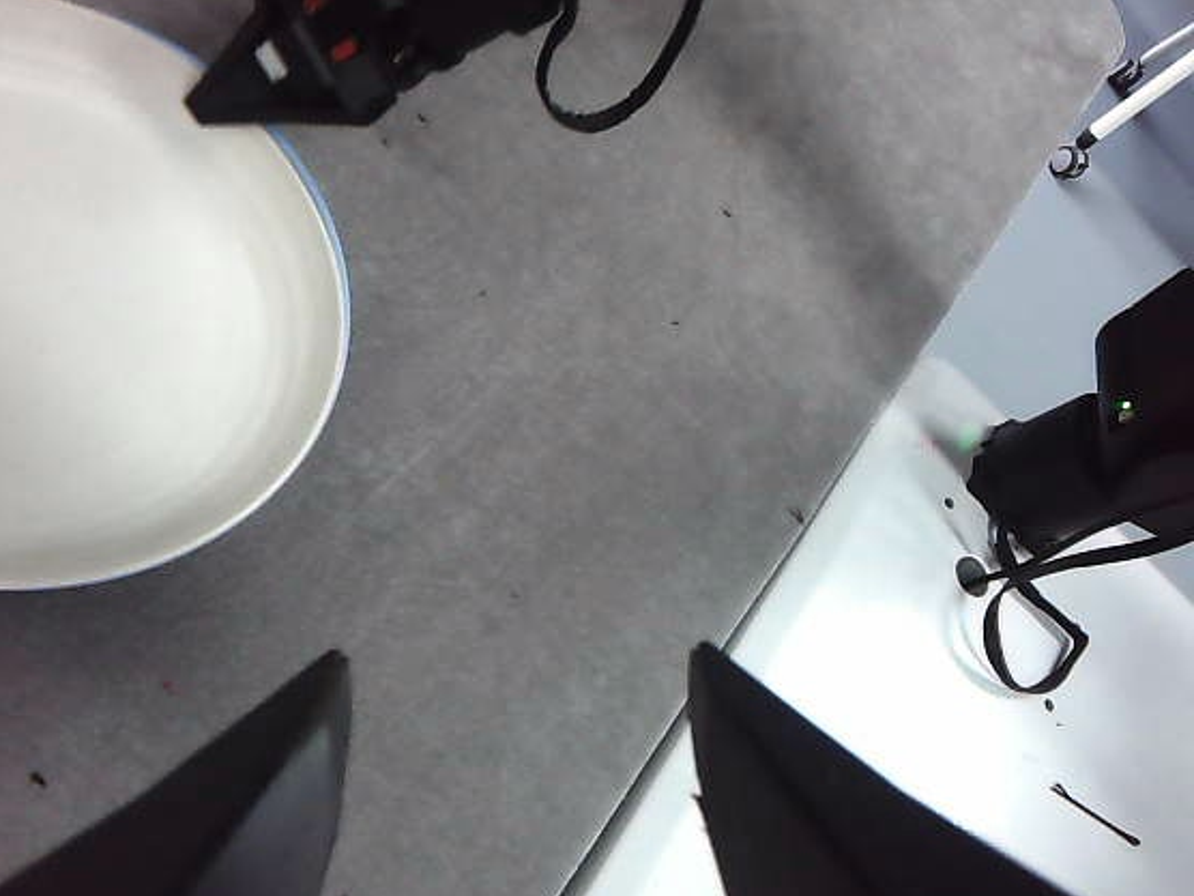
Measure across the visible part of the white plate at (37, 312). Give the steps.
Actual size ≈ 18.2 cm
Edge pixels: (84, 9), (84, 583)
Size in the image = 583 - 9 = 574 px
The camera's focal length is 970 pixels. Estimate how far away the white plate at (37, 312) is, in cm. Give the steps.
Distance from the camera = focal length · actual size / size in the image = 970 · 18.2 / 574 = 30.8 cm
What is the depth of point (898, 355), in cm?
51.8
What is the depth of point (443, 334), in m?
0.401
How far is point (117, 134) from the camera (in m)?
0.326
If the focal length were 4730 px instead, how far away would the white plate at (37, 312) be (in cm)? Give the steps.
Distance from the camera = focal length · actual size / size in the image = 4730 · 18.2 / 574 = 150.0 cm
